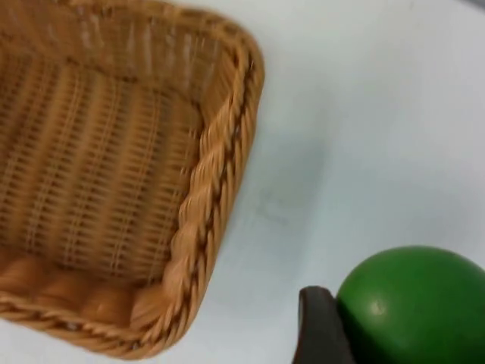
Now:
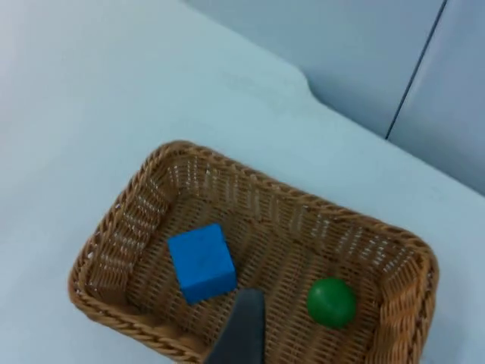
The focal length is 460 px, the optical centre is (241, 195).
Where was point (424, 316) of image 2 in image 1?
[239, 142]
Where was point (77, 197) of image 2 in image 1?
out of view
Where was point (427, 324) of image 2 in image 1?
[242, 154]
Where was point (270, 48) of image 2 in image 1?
out of view
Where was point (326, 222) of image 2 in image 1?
[95, 19]
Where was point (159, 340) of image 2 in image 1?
out of view
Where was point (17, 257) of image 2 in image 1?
out of view
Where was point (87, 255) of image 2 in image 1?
out of view
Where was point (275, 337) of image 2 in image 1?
[51, 208]
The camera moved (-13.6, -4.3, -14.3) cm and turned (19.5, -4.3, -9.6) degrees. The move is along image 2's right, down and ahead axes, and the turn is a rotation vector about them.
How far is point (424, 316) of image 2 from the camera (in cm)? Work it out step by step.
Same point in image 1: (239, 142)
Lens distortion: small
Without the rotation = (239, 142) rotated by (-19.5, 4.3, 9.6) degrees = (270, 303)
Disparity in x = 270 - 424 = -154 px
Pixels from centre = 270 - 241 = 29 px
Depth = (focal length · move right - pixels from centre · move ahead) / disparity = (460 · (-13.6) - 29 · (-14.3)) / (-154) = (-6256 - (-414.7)) / (-154) = -5841.3 / (-154) = 37.9 cm
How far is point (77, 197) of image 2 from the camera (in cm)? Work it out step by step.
Same point in image 1: out of view, so can't triangulate
Depth by eye ≈ 51.6 cm
